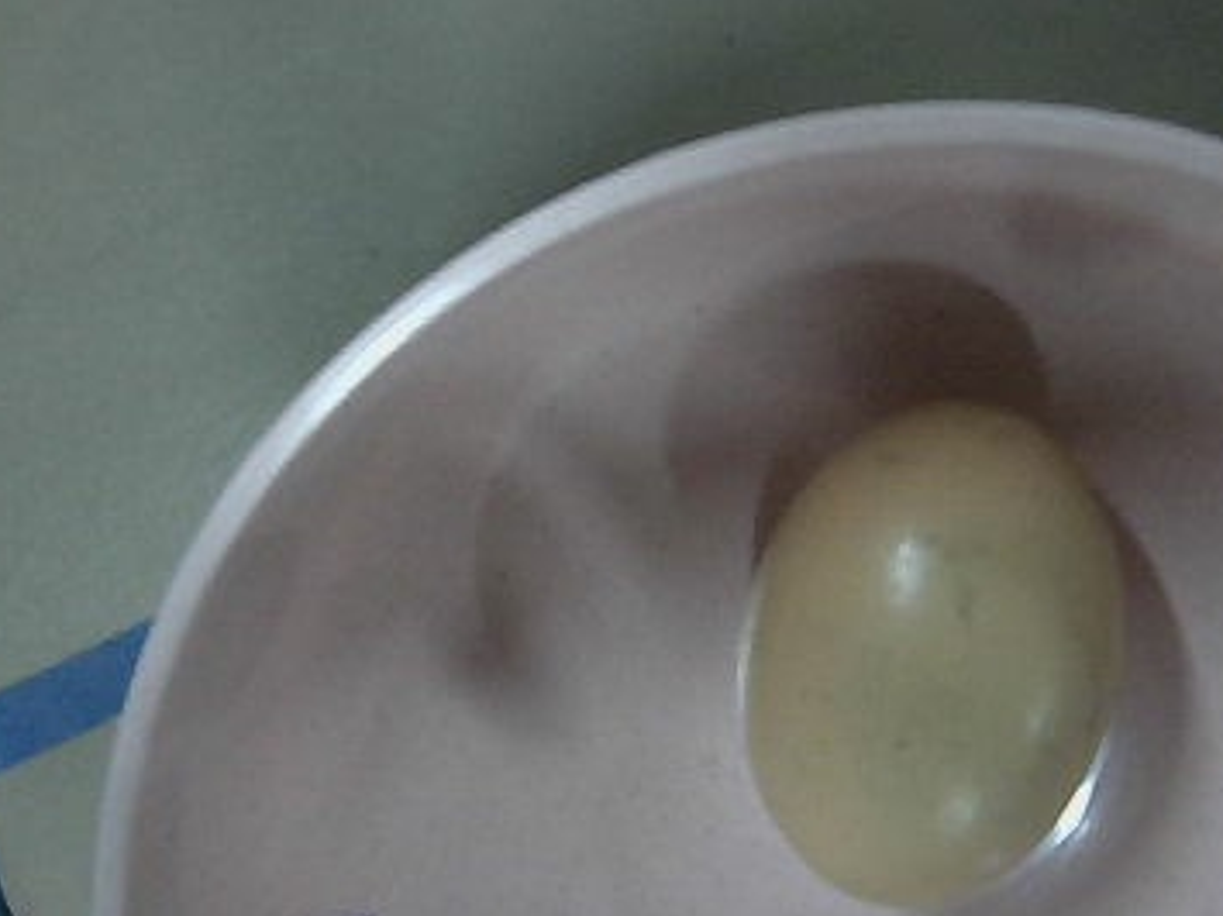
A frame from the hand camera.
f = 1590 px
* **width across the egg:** 4 cm.
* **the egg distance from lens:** 17 cm.
